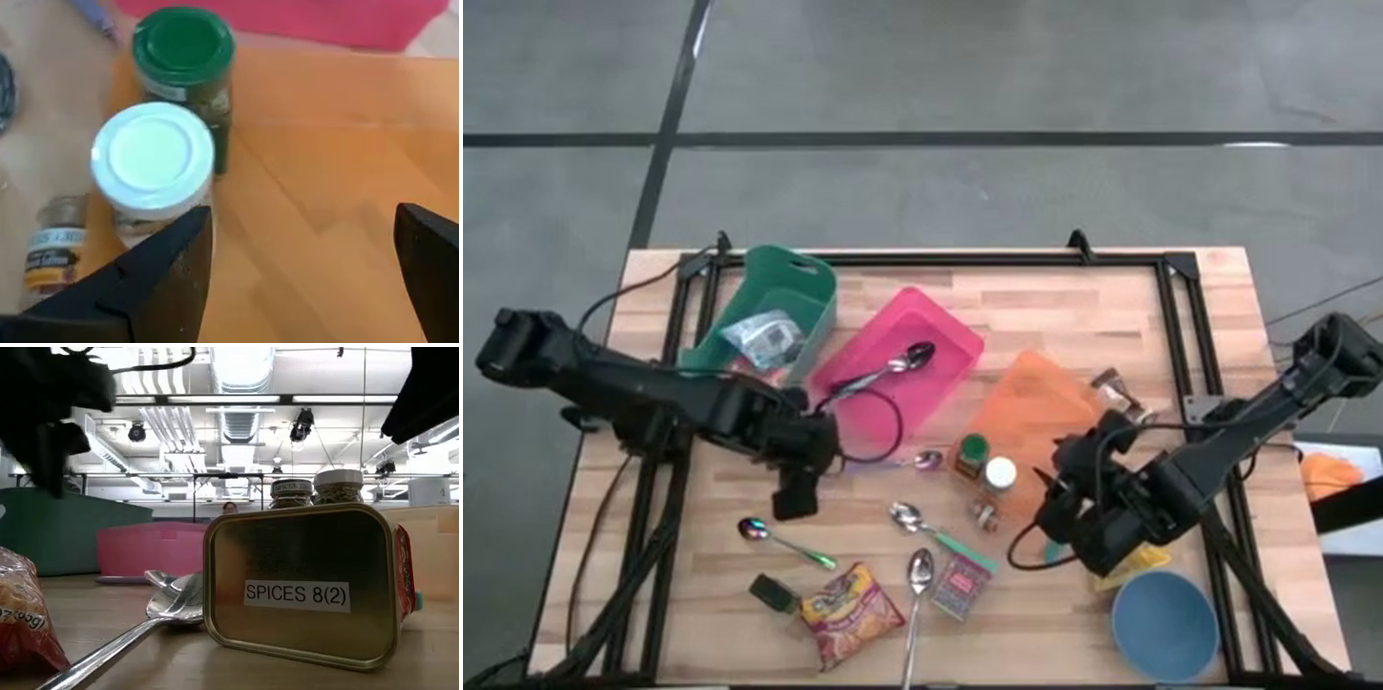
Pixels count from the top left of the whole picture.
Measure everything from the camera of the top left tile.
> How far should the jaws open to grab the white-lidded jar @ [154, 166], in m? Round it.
The real-world width of the white-lidded jar @ [154, 166] is close to 0.04m.
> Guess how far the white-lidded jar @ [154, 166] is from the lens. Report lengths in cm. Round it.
From the lens, the white-lidded jar @ [154, 166] is about 15cm away.
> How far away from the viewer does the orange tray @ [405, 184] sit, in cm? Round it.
From the lens, the orange tray @ [405, 184] is about 29cm away.
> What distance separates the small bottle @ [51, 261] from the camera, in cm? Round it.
From the lens, the small bottle @ [51, 261] is about 20cm away.
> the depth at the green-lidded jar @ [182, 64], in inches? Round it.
The green-lidded jar @ [182, 64] appears at a camera distance of 7in.
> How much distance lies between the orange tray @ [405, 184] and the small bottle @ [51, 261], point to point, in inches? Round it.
In the real scene, the orange tray @ [405, 184] and the small bottle @ [51, 261] are separated by 8in, point to point.
